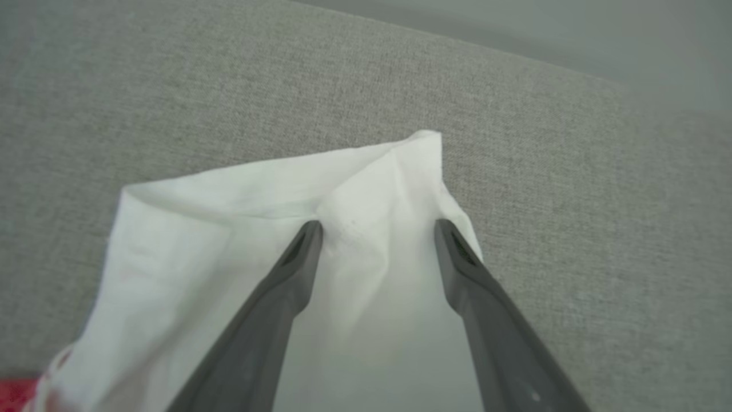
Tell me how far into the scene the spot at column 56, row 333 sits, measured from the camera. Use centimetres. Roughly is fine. The depth is 9 centimetres.
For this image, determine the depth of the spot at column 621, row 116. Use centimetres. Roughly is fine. About 16 centimetres from the camera.
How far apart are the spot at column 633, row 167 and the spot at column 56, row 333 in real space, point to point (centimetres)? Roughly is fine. Just about 26 centimetres.
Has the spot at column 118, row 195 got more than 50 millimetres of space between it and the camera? Yes
